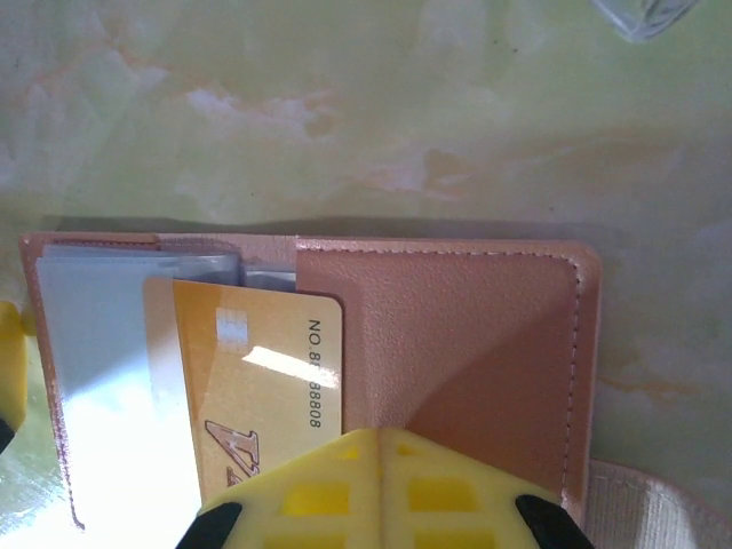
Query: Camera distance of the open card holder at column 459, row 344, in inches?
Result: 3.5
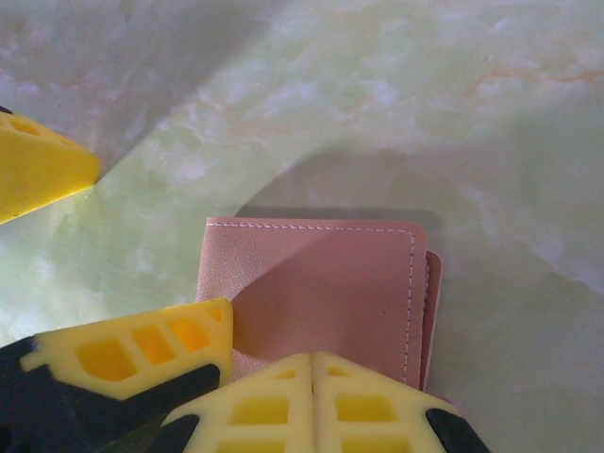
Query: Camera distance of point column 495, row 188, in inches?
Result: 4.2
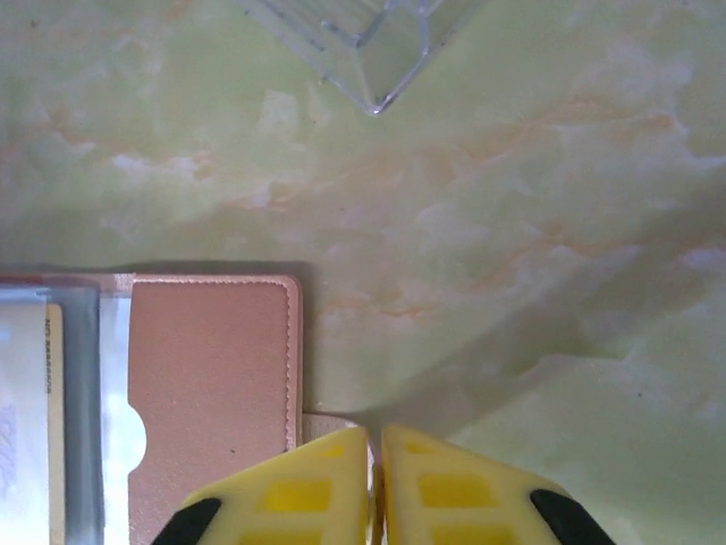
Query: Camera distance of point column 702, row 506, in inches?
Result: 4.2
